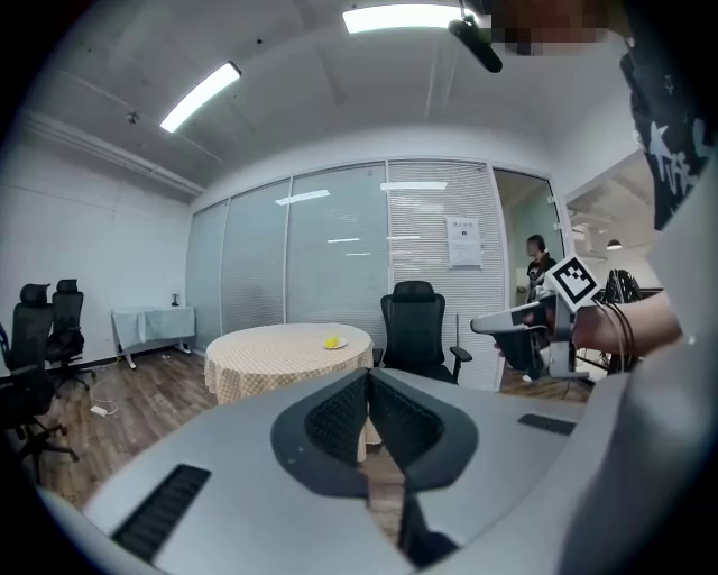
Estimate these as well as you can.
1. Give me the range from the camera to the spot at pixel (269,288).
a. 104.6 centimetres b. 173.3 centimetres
b
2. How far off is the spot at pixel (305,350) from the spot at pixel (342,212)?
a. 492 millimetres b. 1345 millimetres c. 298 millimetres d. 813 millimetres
b
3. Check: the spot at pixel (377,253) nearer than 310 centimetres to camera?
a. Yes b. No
a
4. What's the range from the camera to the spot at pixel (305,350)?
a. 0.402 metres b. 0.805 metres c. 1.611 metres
b
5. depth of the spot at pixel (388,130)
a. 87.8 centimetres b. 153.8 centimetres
b
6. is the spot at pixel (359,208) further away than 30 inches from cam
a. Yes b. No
a
